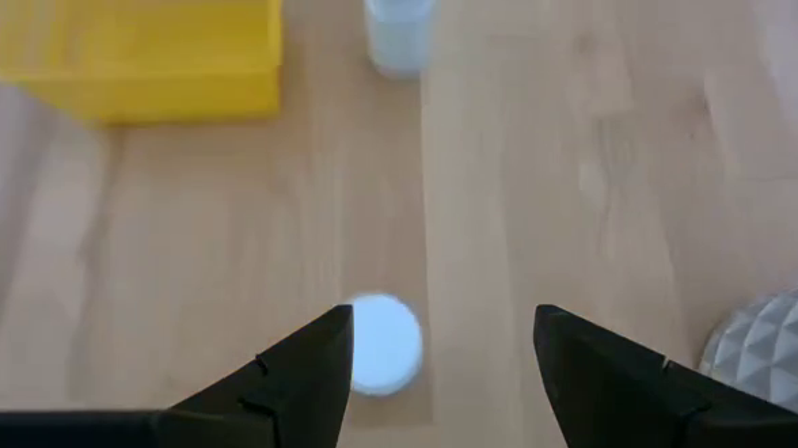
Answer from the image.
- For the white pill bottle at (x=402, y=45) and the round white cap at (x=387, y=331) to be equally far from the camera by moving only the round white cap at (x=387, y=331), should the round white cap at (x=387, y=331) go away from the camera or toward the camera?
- away from the camera
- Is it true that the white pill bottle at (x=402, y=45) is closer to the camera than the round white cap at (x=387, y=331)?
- no
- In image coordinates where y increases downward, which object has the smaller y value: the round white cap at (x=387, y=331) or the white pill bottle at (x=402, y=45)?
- the white pill bottle
